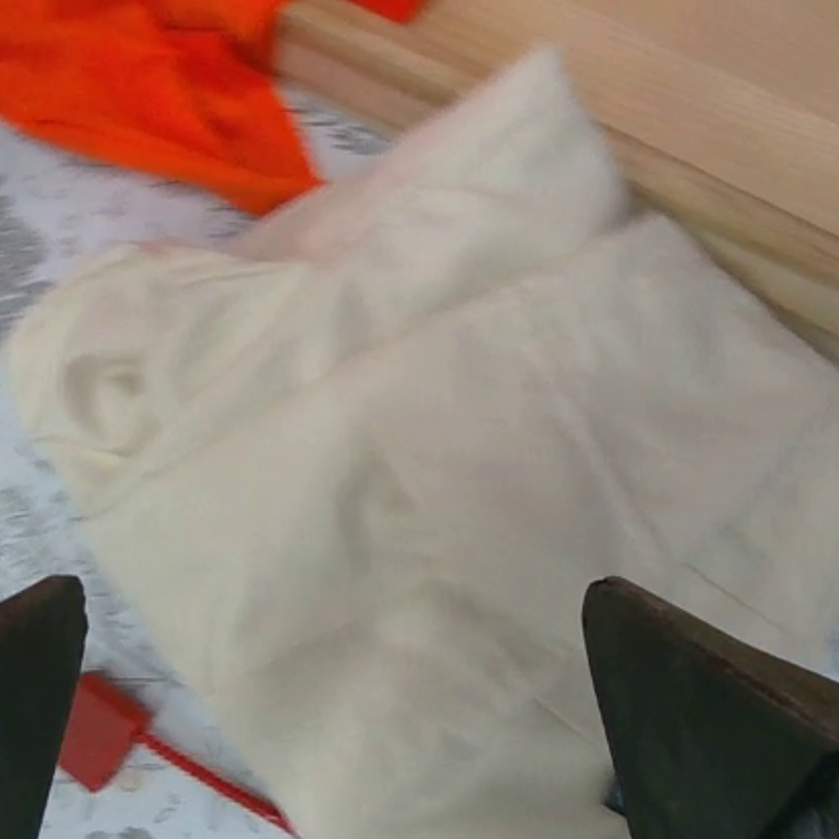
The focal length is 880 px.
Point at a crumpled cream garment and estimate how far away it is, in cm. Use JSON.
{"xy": [444, 540], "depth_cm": 26.9}
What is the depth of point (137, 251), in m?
0.300
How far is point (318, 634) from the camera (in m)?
0.289
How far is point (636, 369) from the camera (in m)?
0.295
